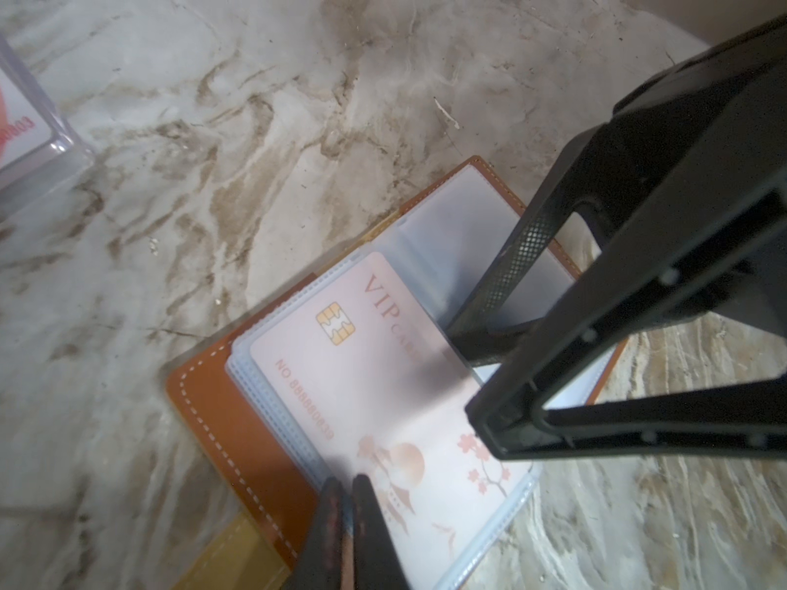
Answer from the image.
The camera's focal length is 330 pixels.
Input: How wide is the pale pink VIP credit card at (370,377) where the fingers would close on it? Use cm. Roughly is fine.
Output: 5
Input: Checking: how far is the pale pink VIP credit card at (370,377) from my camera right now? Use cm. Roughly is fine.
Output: 11
